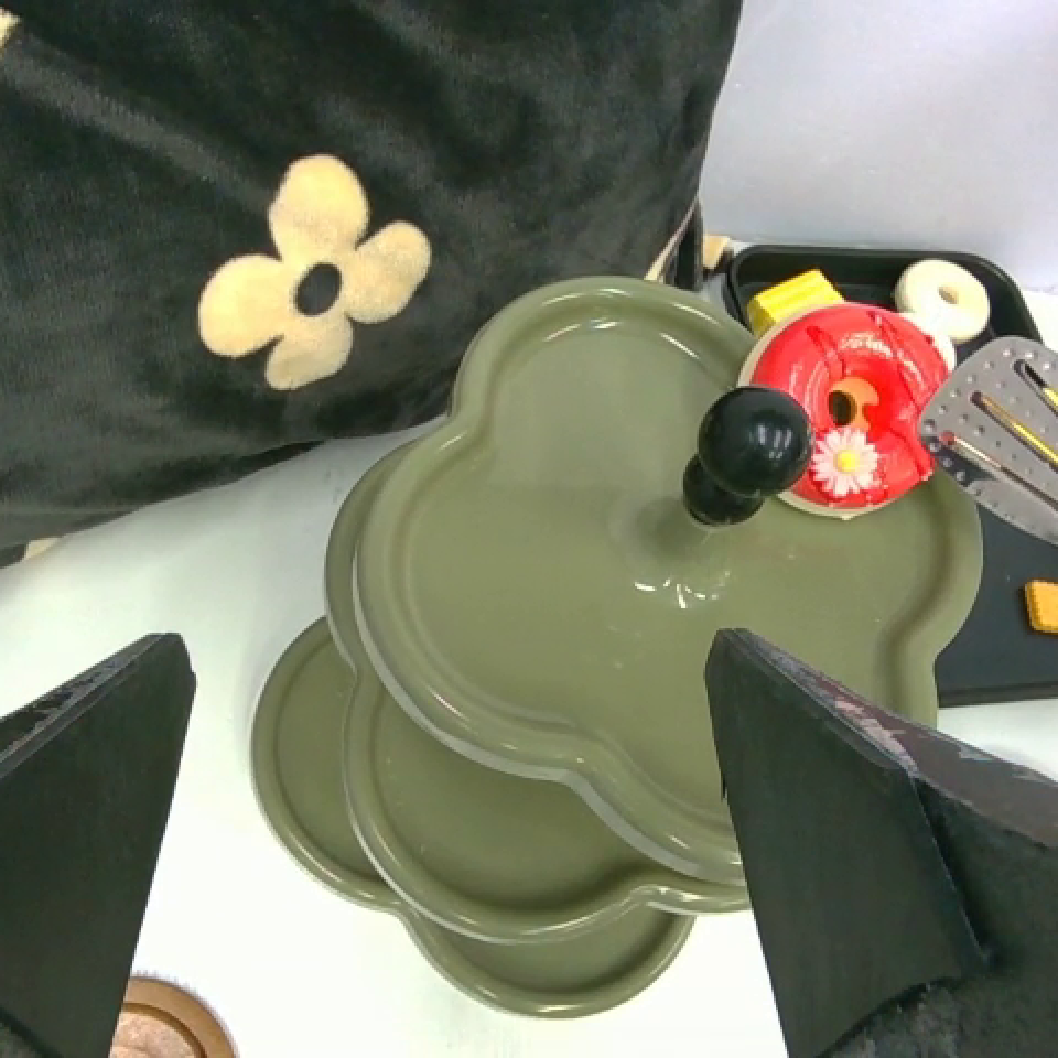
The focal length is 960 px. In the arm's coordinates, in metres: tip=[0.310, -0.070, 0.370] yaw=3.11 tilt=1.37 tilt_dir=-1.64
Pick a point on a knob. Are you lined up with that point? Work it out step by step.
Knob: at (746, 463)
Going straight down, the gripper lands at: (328, 911)
Offset right in the image ≈ 0.085 m
Offset up in the image ≈ 0.075 m
Image right, in the arm's axes = (cos(yaw), sin(yaw)) = (cos(3.11), sin(3.11)) = (-1.000, 0.032)
Image up, in the arm's axes = (-sin(yaw), cos(yaw)) = (-0.032, -1.000)
Move = offset right × image right + offset up × image up = 0.085 × (-1.000, 0.032) + 0.075 × (-0.032, -1.000) = (-0.087, -0.072) m
Target = tip + move = (0.310, -0.070) + (-0.087, -0.072) = (0.223, -0.142) m
Distance to move = √((-0.087)² + (-0.072)²) = 0.113 m
Lined up (within 0.02 m)? 0.113 ≥ 0.02, so no
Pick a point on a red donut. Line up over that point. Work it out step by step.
Red donut: at (845, 358)
Going straight down, the gripper lands at: (328, 911)
Offset right in the image ≈ 0.140 m
Offset up in the image ≈ 0.134 m
Image right, in the arm's axes = (cos(yaw), sin(yaw)) = (cos(3.11), sin(3.11)) = (-1.000, 0.032)
Image up, in the arm's axes = (-sin(yaw), cos(yaw)) = (-0.032, -1.000)
Move = offset right × image right + offset up × image up = 0.140 × (-1.000, 0.032) + 0.134 × (-0.032, -1.000) = (-0.144, -0.130) m
Target = tip + move = (0.310, -0.070) + (-0.144, -0.130) = (0.166, -0.200) m
Distance to move = √((-0.144)² + (-0.130)²) = 0.194 m
Lined up before moving (within 0.02 m)? 0.194 ≥ 0.02, so no
